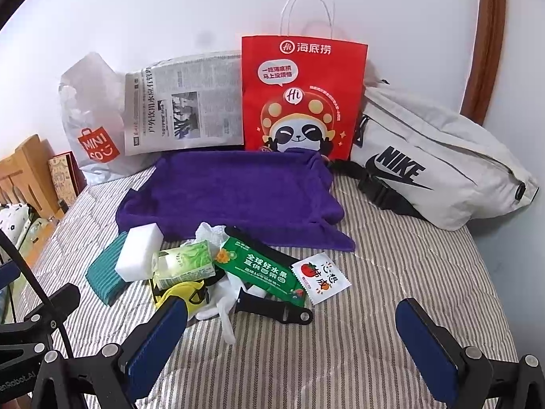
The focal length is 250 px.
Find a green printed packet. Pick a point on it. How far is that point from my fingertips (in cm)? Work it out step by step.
Where the fingertips would meet: pixel (294, 295), depth ~ 12.9 cm
Green printed packet: pixel (237, 258), depth ~ 30.3 cm
Forward = object depth - fingertip depth = 30.3 - 12.9 = 17.4 cm
Right of the fingertips ~ -7.0 cm
Down from the fingertips ~ 0.2 cm
Straight-line distance = sqrt(forward**2 + right**2 + down**2) = sqrt(17.4**2 + (-7.0)**2 + 0.2**2) = 18.8 cm
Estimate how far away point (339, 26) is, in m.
0.387
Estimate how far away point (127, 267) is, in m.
0.267
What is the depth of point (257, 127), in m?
0.468
